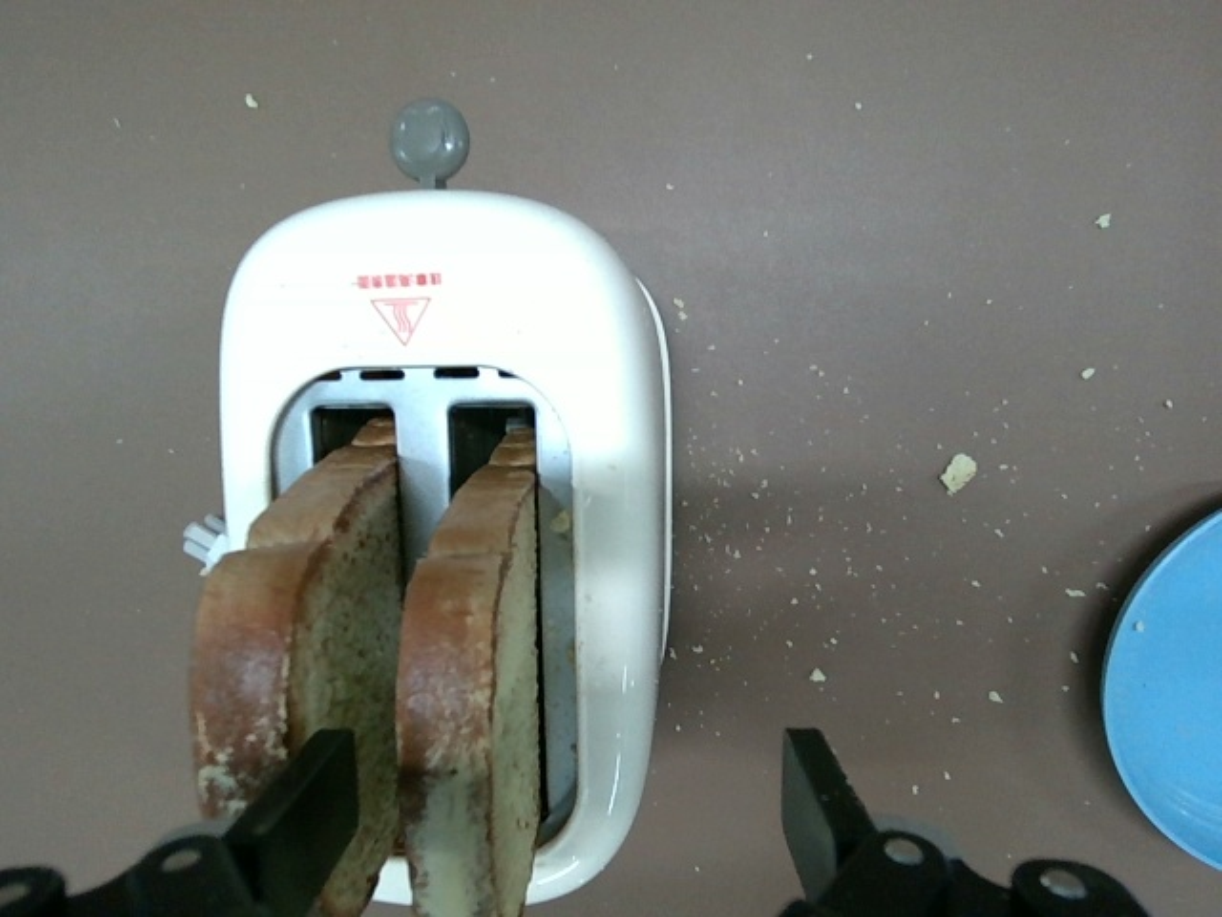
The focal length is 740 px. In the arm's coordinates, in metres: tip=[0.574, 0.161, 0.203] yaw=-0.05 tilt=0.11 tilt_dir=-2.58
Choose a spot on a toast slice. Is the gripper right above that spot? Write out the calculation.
Toast slice: at (294, 658)
Where the gripper would land: (597, 654)
Error right in the image ≈ -0.053 m
Error up in the image ≈ 0.027 m
Image right, in the arm's axes = (cos(yaw), sin(yaw)) = (cos(-0.05), sin(-0.05)) = (0.999, -0.050)
Image up, in the arm's axes = (-sin(yaw), cos(yaw)) = (0.050, 0.999)
Move = error right × image right + error up × image up = -0.053 × (0.999, -0.050) + 0.027 × (0.050, 0.999) = (-0.052, 0.030) m
Goal = tip + move = (0.574, 0.161) + (-0.052, 0.030) = (0.522, 0.191) m
Length of the move = √((-0.052)² + 0.030²) = 0.060 m
Lined up (within 0.02 m)? 0.060 ≥ 0.02, so no
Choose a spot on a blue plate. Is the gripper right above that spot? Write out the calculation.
Blue plate: at (1165, 650)
Where the gripper would land: (597, 654)
Error right in the image ≈ 0.256 m
Error up in the image ≈ -0.060 m
Image right, in the arm's axes = (cos(yaw), sin(yaw)) = (cos(-0.05), sin(-0.05)) = (0.999, -0.050)
Image up, in the arm's axes = (-sin(yaw), cos(yaw)) = (0.050, 0.999)
Move = error right × image right + error up × image up = 0.256 × (0.999, -0.050) + (-0.060) × (0.050, 0.999) = (0.253, -0.073) m
Goal = tip + move = (0.574, 0.161) + (0.253, -0.073) = (0.827, 0.088) m
Length of the move = √(0.253² + (-0.073)²) = 0.263 m
Lined up (within 0.02 m)? 0.263 ≥ 0.02, so no
